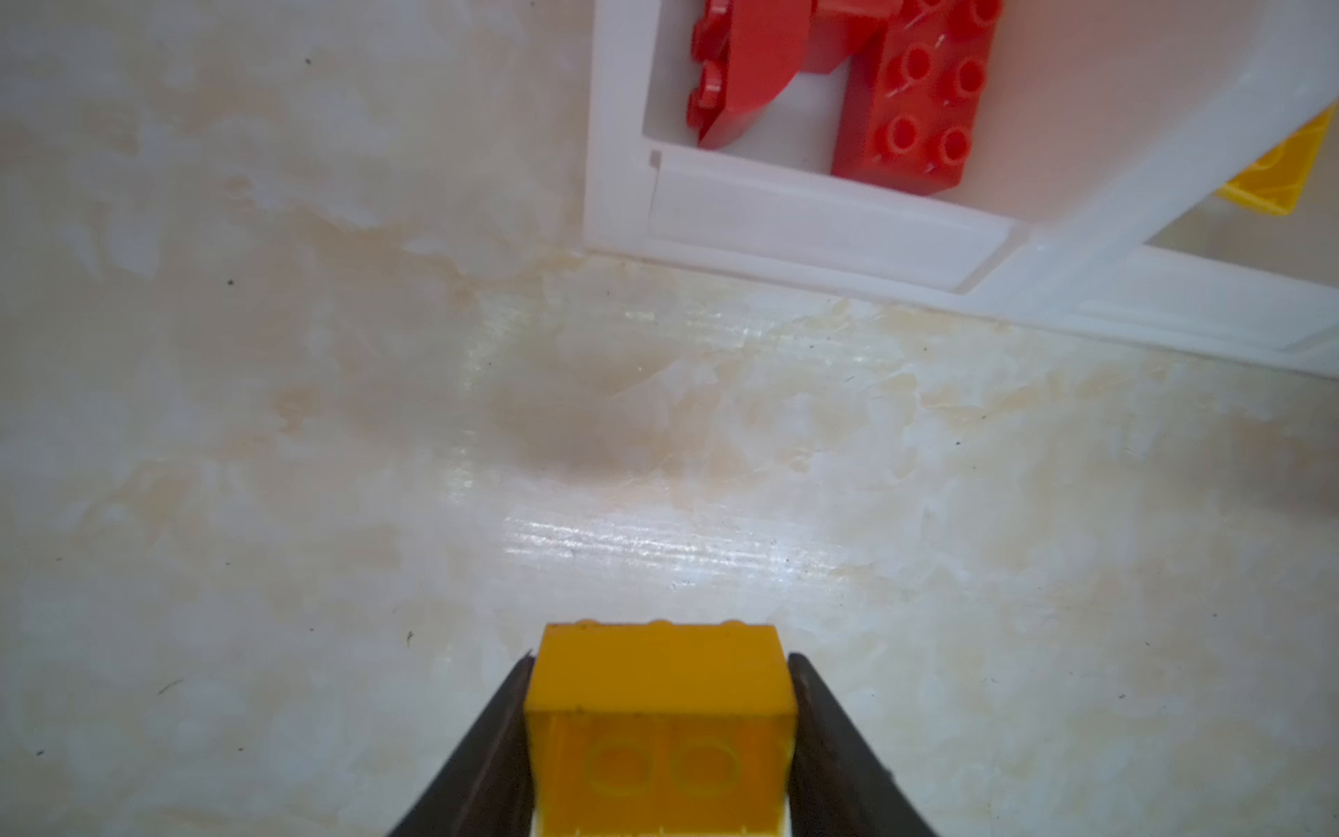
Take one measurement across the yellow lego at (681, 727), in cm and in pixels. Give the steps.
True size ≈ 4.1 cm
Endpoints: (528, 729), (795, 726)
Apparent size = √((795 − 528)² + (729 − 726)²) = 267 px
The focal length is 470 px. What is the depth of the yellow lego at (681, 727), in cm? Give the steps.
Distance from the camera = focal length × true size ÷ apparent size = 470 × 4.1 ÷ 267 = 7.2 cm
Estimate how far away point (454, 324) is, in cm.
14.5
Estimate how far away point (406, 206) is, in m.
0.136
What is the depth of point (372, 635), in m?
0.161
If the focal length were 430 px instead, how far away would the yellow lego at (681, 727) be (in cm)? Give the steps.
Distance from the camera = focal length × true size ÷ apparent size = 430 × 4.1 ÷ 267 = 6.6 cm
